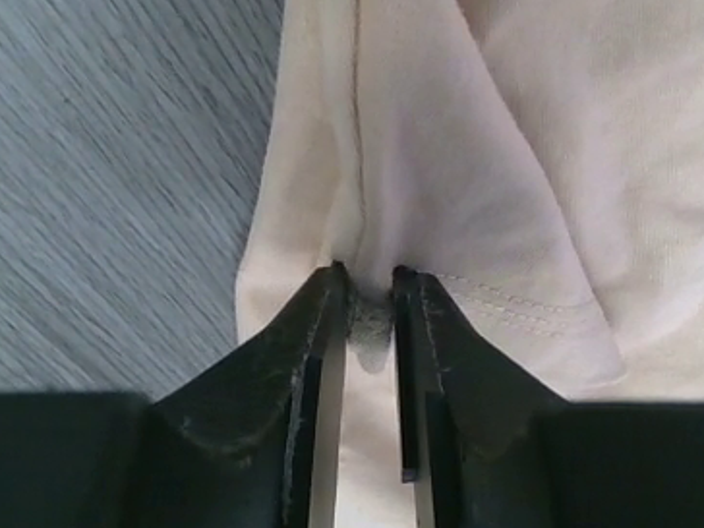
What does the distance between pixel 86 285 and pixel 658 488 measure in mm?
156

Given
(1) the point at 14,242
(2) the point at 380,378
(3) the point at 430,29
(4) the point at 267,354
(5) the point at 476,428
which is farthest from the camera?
(2) the point at 380,378

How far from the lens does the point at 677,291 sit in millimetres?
195

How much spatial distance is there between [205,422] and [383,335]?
3.51 inches

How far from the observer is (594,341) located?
0.194 m

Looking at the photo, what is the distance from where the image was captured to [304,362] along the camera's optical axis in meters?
0.095

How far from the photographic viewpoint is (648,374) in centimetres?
21.7

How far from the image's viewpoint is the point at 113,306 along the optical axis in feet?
0.583

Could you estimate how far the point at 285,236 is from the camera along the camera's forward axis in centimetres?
16.0

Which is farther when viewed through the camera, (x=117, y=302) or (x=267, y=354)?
(x=117, y=302)

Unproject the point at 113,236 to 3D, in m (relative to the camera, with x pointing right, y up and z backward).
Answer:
(-0.050, 0.006, -0.163)

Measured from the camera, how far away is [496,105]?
0.138m

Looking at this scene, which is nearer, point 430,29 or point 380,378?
point 430,29

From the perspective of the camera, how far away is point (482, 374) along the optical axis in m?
0.091

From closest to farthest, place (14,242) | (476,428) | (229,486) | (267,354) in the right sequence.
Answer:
(229,486)
(476,428)
(267,354)
(14,242)

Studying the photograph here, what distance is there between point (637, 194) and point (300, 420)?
0.397 ft

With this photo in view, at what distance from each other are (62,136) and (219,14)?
39 mm

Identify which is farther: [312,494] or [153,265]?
[153,265]

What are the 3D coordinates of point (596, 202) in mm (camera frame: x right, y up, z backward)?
(56, 14, -171)

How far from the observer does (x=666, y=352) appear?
211mm

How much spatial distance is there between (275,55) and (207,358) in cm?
8.7

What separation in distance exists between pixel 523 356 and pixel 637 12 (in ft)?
0.279

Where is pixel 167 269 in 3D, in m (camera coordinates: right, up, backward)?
(-0.041, -0.001, -0.171)
